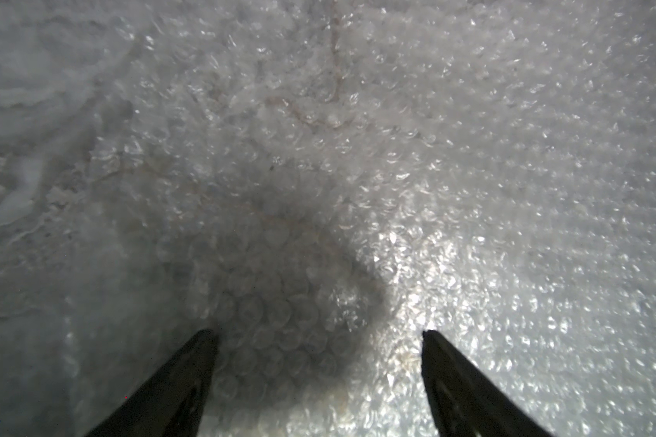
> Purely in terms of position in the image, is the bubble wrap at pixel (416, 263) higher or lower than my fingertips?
higher
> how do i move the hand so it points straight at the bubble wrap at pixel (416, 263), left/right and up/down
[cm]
4.3 centimeters right, 1.2 centimeters up
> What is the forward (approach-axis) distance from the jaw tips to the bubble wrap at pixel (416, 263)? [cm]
roughly 3.1 centimeters
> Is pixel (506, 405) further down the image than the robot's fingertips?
yes
